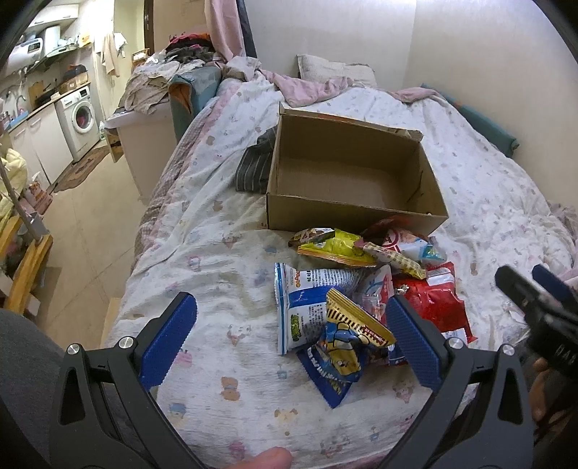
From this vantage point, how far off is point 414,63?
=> About 1.245 m
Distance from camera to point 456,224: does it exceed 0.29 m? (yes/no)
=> Yes
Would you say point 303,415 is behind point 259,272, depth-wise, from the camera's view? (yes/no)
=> No
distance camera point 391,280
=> About 0.217 m
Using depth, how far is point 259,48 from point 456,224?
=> About 1.673 m
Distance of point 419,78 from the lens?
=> About 1.261 m
